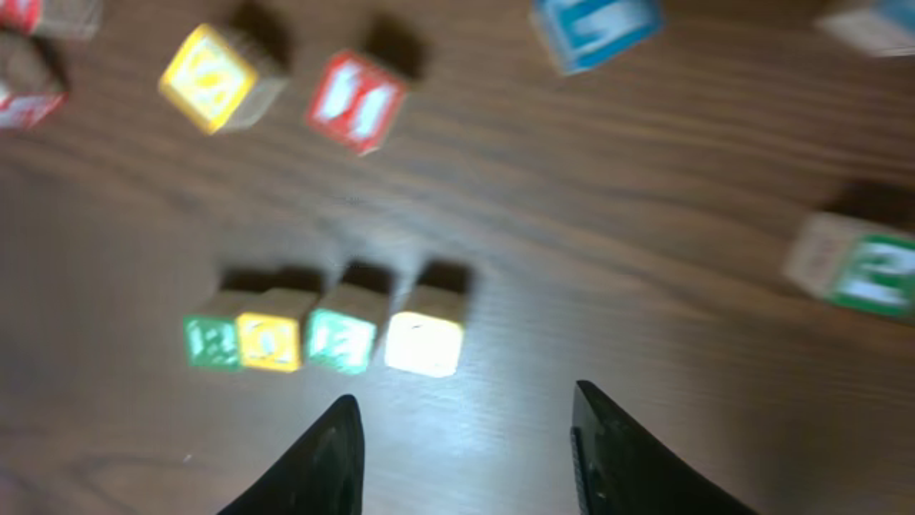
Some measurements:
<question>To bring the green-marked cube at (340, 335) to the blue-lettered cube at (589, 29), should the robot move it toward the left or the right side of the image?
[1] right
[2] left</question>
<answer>1</answer>
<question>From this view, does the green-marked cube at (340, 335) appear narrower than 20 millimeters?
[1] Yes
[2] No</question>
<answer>2</answer>
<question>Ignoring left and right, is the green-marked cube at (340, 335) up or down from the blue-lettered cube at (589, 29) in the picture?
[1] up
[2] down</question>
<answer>2</answer>
